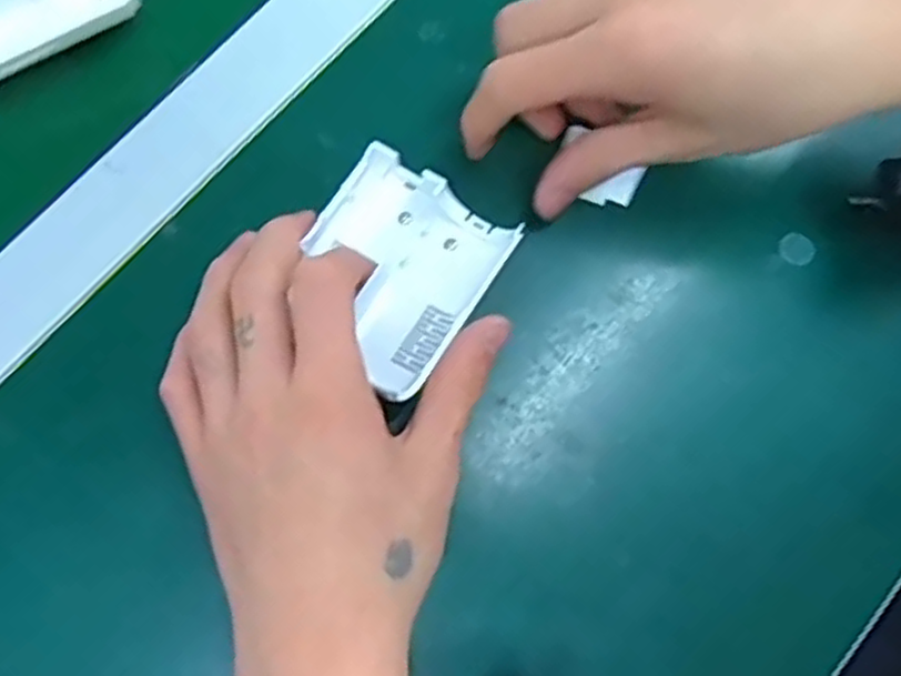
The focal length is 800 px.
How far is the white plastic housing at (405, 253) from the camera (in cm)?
30.1
